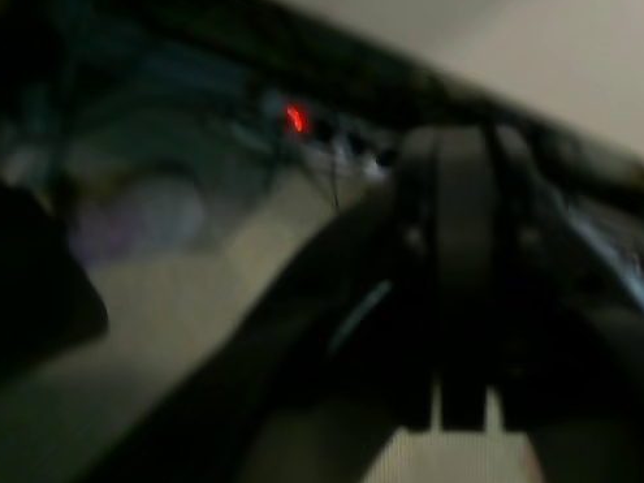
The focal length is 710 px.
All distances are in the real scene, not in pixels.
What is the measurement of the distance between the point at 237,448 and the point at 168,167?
89.9cm

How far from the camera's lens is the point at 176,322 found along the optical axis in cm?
99.1

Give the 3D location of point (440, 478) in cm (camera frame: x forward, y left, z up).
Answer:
(104.4, -17.7, -35.0)

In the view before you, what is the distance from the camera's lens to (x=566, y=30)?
6.28 inches

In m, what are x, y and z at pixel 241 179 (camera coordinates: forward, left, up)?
(0.933, 0.097, 0.080)

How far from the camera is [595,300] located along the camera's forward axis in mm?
78

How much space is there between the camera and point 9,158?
0.92 meters

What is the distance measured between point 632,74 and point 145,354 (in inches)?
36.22

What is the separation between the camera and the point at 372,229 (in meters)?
0.10

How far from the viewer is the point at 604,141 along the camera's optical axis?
0.17m

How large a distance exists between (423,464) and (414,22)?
3.168 feet

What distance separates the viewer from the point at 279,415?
7.0 centimetres

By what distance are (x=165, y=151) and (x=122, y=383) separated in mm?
323

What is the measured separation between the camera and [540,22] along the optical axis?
16.0 cm

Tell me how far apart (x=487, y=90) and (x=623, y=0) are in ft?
0.13

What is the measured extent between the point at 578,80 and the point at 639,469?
119mm

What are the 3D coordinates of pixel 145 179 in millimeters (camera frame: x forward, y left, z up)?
(928, 211, 78)

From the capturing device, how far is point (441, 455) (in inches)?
40.74
